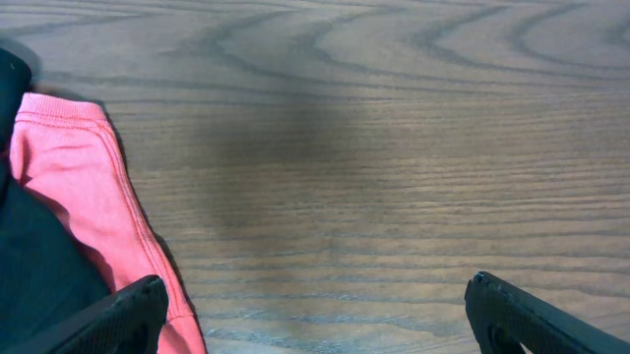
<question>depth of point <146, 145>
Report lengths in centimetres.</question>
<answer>24.9 cm or so.</answer>
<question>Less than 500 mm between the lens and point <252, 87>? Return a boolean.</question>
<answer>true</answer>
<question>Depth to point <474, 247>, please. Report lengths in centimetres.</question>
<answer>About 24.8 cm from the camera.</answer>
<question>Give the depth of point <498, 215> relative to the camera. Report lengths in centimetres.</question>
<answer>Roughly 25.7 cm from the viewpoint.</answer>
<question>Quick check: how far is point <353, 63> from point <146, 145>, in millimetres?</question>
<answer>Around 187 mm.</answer>
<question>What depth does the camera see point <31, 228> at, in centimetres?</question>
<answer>Estimated at 20.8 cm.</answer>
